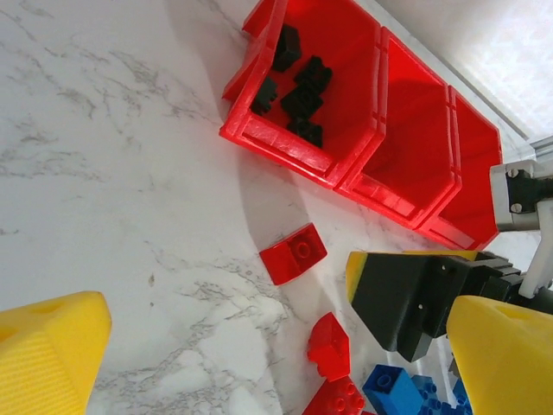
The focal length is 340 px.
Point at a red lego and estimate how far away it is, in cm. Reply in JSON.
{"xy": [290, 257], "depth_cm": 27.9}
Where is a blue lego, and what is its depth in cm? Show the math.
Position in the image: (389, 388)
Endpoints: (363, 389), (416, 389)
Span in the image = 416 − 363 = 53 px
Real span ≈ 4.8 cm
Distance from the camera = focal length × real span ÷ span in the image = 340 × 4.8 ÷ 53 = 30.8 cm
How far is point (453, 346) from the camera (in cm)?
9.3
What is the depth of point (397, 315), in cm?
18.9
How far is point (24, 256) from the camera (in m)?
0.199
